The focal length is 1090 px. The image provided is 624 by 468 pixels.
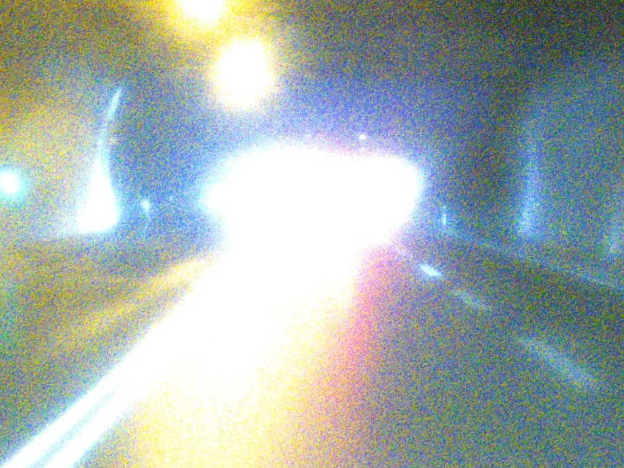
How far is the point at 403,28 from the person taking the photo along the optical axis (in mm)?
23331

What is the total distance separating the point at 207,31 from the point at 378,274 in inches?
325

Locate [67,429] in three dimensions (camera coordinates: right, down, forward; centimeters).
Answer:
(-160, 122, 727)

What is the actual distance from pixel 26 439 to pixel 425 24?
56.3 feet

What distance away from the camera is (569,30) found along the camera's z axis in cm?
2212

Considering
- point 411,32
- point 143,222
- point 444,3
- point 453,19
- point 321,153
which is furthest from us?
point 143,222

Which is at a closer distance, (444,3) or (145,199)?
(444,3)

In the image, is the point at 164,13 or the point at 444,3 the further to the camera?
the point at 164,13

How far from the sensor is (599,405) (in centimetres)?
804

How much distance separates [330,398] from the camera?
8159 millimetres

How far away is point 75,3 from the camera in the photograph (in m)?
21.8

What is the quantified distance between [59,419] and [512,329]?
254 inches

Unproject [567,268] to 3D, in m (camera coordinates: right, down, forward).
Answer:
(5.34, 0.67, 22.65)

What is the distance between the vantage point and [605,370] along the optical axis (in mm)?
9608

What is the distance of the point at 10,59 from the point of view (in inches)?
922

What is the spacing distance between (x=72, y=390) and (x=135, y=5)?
14.9m

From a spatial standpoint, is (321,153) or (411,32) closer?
(411,32)

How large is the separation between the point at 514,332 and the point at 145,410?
17.3 feet

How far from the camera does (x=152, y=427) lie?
8003 millimetres

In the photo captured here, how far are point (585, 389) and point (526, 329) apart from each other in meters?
3.67

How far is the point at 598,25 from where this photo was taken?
22027mm

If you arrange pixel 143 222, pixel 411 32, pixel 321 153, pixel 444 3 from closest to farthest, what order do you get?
pixel 444 3 → pixel 411 32 → pixel 321 153 → pixel 143 222

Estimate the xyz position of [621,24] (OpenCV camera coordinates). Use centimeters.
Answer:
(617, -398, 2141)
